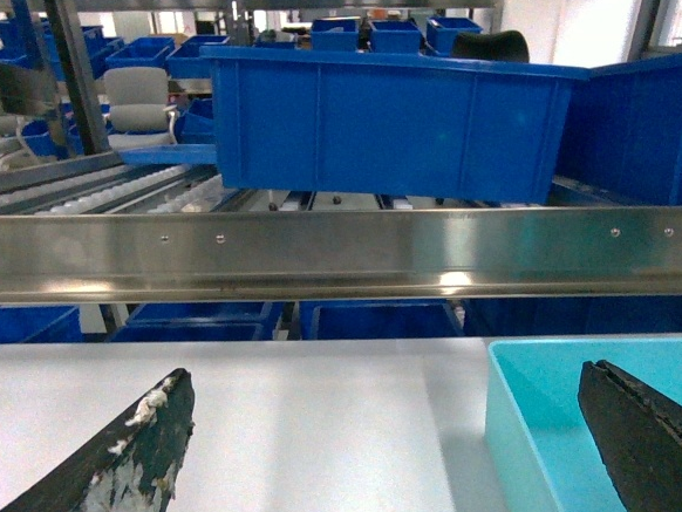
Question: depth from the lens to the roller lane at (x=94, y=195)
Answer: 31.0 in

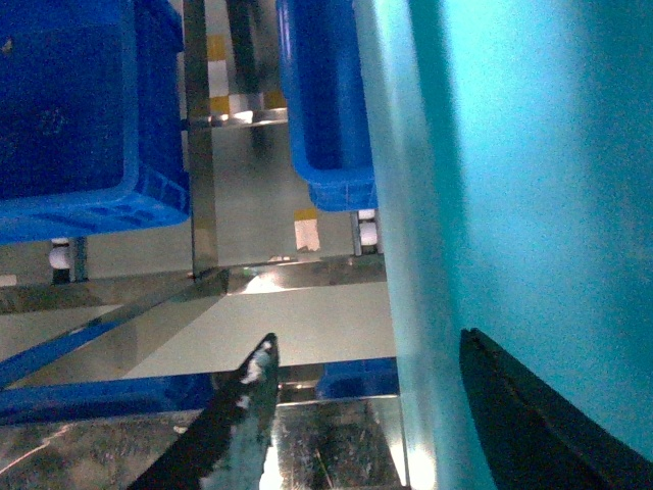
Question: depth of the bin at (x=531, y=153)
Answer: 6.2 in

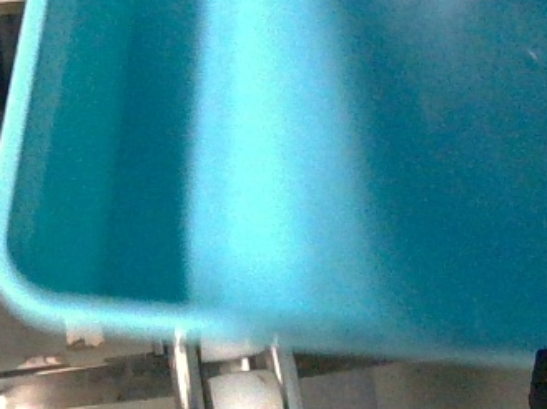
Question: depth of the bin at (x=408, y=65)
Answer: 10.0 in

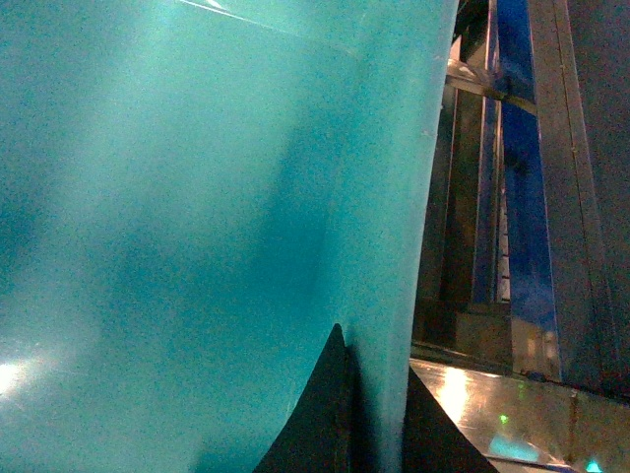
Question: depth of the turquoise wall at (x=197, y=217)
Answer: 6.8 in

